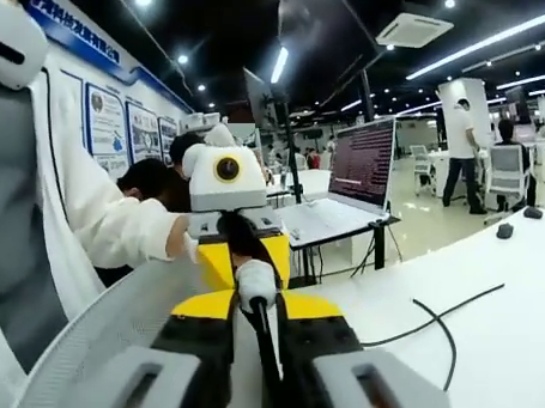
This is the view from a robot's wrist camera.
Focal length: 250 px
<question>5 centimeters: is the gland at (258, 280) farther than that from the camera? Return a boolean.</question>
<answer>true</answer>
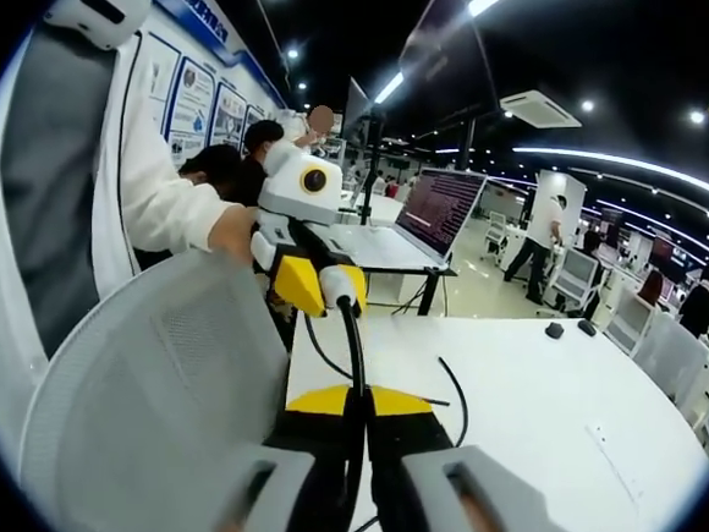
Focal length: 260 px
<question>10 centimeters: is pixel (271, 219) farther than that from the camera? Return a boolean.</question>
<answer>true</answer>
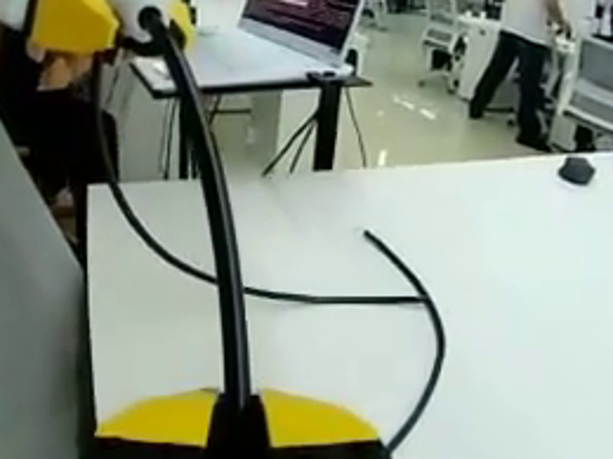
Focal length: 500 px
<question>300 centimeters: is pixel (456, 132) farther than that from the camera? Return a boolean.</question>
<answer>true</answer>
